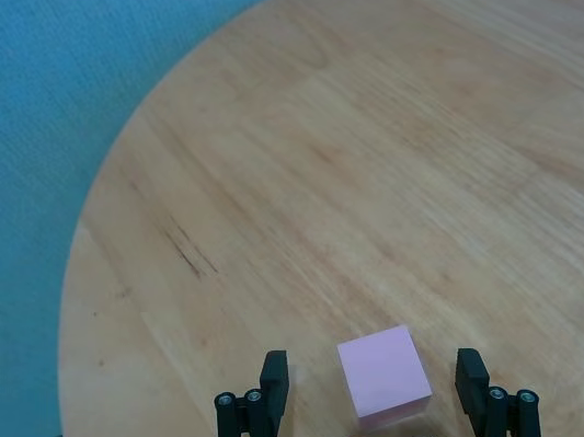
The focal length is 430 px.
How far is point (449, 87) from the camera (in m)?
0.295
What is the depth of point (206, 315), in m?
0.214
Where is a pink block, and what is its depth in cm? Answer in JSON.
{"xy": [386, 378], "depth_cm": 16.3}
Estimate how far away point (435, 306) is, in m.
0.210
